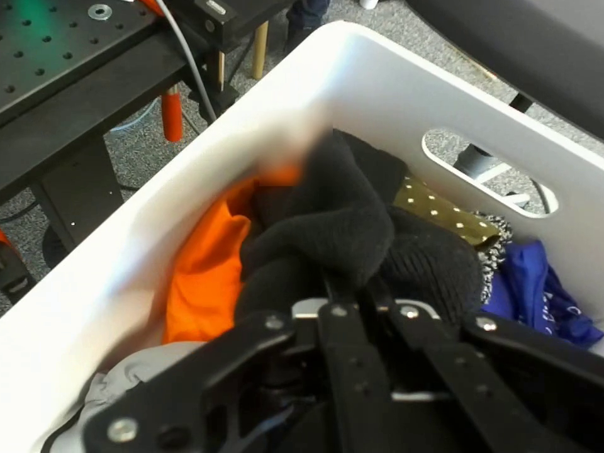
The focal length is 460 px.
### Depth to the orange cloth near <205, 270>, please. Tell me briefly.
About 0.311 m.

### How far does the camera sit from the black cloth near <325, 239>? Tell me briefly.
Close to 0.155 m.

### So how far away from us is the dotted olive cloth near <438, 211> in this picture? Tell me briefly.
Somewhere near 0.322 m.

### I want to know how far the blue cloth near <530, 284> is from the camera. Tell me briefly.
Roughly 0.338 m from the viewpoint.

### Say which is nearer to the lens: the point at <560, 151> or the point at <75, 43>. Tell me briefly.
The point at <560, 151> is in front.

